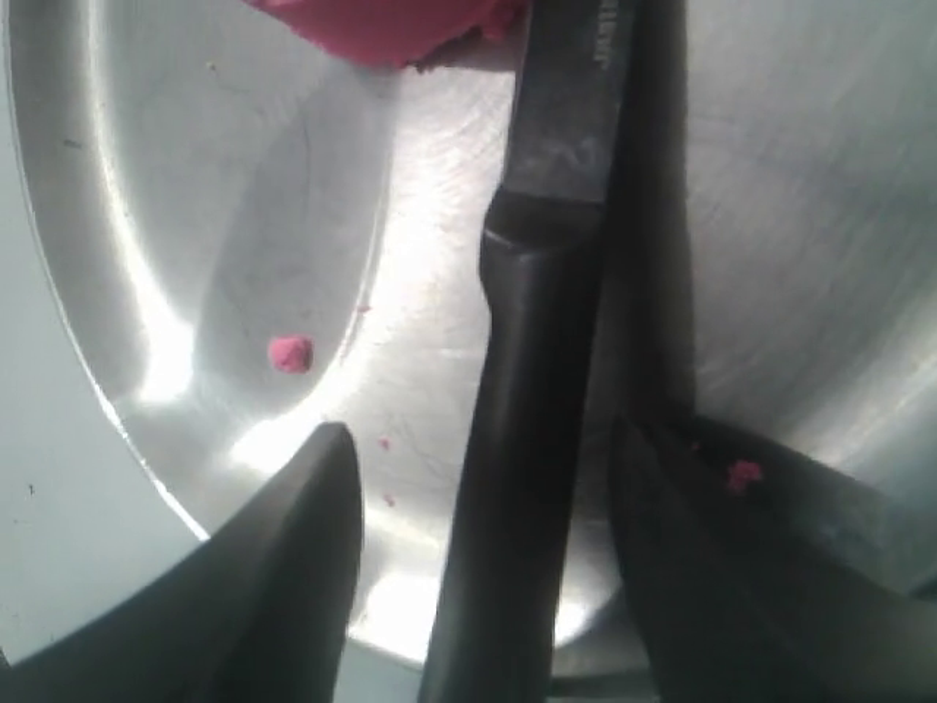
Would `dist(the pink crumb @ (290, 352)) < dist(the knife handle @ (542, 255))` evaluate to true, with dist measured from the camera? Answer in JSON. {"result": "no"}
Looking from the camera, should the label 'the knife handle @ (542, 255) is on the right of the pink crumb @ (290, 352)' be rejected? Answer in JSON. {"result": "no"}
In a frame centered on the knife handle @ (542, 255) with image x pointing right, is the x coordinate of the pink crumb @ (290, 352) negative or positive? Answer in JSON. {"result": "negative"}
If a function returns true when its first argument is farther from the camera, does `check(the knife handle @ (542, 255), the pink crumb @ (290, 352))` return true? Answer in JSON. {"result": "no"}
